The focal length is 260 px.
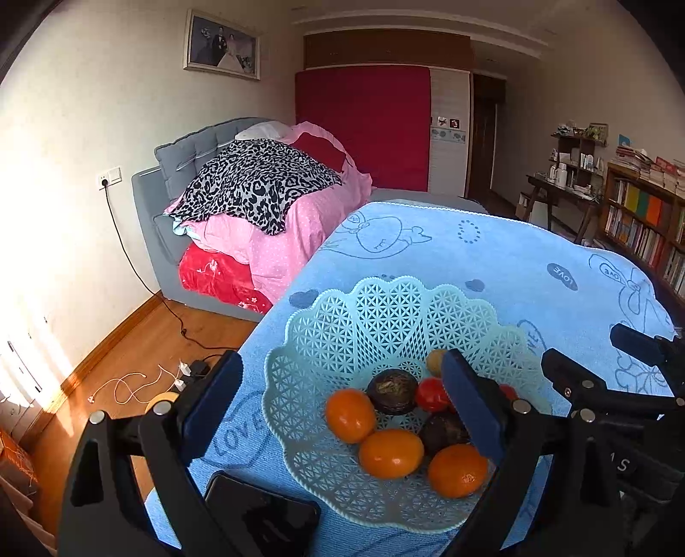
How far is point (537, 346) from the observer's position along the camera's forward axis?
23.5 cm

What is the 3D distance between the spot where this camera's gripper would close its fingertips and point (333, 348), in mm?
98

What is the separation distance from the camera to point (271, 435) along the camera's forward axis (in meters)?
0.17

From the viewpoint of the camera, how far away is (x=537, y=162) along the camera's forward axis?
265.5 centimetres

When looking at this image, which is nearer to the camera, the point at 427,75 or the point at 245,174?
the point at 245,174

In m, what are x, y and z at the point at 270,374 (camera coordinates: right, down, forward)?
(-0.046, 0.062, 0.162)

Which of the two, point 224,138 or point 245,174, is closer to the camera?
point 245,174

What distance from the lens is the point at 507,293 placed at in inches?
12.46

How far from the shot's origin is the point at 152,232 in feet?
4.14

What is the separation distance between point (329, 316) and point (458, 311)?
0.404 ft

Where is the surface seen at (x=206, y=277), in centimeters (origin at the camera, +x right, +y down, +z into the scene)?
(-71.0, -1.5, 128.4)

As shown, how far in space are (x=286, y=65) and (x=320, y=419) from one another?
3801mm

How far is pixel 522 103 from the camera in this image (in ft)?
9.06

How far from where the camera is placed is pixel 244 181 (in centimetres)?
112.2

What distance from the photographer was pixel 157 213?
1.25 m

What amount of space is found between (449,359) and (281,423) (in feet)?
0.35

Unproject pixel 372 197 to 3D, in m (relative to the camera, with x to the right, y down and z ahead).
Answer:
(0.271, -0.694, 2.124)

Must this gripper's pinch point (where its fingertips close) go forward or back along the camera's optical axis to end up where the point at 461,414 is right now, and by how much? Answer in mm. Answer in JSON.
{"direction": "back", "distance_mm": 48}

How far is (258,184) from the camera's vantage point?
1.08 meters

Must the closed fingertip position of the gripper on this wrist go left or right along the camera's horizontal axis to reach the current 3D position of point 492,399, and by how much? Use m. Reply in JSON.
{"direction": "right", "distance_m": 0.051}

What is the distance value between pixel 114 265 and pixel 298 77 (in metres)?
3.31

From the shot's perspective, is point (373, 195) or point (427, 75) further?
point (427, 75)

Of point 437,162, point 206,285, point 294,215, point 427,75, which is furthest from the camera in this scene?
point 437,162

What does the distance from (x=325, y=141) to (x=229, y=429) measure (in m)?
2.23

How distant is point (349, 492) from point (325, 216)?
1116mm

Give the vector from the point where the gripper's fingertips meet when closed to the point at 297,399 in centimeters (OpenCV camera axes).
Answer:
(-3.0, 5.0, 4.3)

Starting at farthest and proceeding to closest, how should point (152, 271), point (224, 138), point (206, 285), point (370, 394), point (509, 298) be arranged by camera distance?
point (224, 138), point (152, 271), point (206, 285), point (509, 298), point (370, 394)
